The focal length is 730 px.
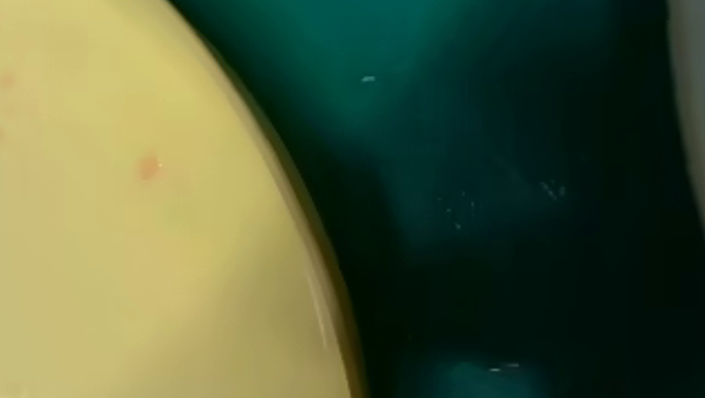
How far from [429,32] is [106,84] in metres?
0.056

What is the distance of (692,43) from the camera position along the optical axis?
93mm

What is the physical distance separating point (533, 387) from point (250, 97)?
0.064 m

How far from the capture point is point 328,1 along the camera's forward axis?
4.49 inches

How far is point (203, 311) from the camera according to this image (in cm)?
12.6

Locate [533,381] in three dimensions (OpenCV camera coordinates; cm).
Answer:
(2.8, 2.8, 11.1)

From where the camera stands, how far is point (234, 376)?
4.92 inches

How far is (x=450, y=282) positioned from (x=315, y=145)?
0.101 ft

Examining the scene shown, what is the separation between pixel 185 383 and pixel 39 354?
3.3 cm

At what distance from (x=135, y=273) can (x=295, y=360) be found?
1.31 inches

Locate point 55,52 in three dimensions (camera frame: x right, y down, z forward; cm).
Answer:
(-5.1, -2.5, 13.0)

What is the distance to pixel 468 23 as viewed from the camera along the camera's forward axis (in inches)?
4.21

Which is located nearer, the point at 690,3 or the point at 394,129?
the point at 690,3

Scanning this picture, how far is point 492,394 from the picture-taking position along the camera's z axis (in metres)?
0.114

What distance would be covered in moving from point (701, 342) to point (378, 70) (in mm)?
63

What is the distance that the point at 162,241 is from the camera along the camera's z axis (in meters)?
0.127

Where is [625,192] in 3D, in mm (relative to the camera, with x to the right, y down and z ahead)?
(39, -1, 103)

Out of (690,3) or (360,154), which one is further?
(360,154)

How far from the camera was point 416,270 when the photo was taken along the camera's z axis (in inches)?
4.55

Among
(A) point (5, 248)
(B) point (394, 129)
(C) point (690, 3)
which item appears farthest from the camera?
(A) point (5, 248)

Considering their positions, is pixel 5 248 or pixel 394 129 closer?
pixel 394 129

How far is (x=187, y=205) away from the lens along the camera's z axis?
4.88 inches

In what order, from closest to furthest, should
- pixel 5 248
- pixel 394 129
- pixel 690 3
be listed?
1. pixel 690 3
2. pixel 394 129
3. pixel 5 248
